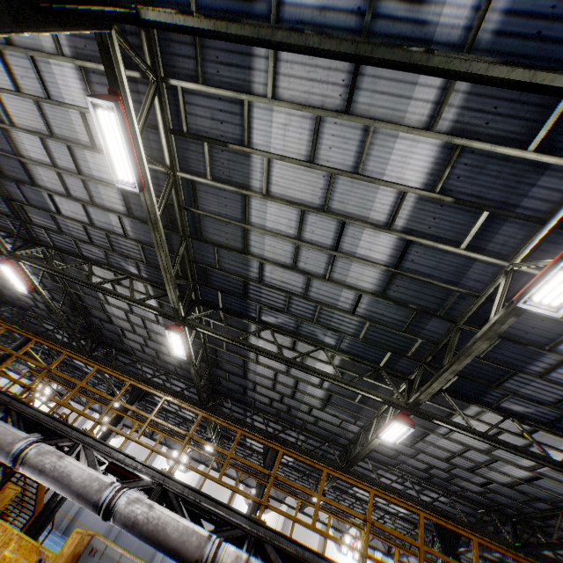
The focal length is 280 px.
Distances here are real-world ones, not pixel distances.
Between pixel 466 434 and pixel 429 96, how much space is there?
8.35 m

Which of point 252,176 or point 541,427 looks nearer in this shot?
point 252,176

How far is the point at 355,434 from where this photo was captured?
12844 mm

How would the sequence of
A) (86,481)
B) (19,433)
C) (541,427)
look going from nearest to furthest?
(86,481) → (19,433) → (541,427)

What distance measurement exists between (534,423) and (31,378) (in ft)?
133

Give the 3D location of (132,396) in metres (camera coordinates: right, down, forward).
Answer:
(-7.82, 6.02, 14.77)

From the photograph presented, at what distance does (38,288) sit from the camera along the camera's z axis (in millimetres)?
12305

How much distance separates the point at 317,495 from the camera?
5660 mm

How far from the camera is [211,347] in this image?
1248 centimetres

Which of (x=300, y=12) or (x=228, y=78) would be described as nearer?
(x=300, y=12)

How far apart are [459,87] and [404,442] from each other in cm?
1262

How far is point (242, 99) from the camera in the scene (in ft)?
17.5

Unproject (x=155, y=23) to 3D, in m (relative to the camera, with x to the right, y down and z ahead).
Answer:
(-1.78, -3.64, 3.97)

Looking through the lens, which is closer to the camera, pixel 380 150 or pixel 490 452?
pixel 380 150

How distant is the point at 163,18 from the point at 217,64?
133 centimetres

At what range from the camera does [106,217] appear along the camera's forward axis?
912 centimetres

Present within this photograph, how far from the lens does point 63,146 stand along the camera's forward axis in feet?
25.4

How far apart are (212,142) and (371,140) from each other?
328 cm

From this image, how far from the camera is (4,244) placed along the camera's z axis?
34.9 ft

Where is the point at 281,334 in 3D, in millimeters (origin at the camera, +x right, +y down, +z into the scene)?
(-15, 1817, 9609)

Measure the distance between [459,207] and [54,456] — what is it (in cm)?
886

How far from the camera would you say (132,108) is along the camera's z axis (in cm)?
514

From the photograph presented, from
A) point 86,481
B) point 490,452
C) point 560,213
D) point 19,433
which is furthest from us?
point 490,452
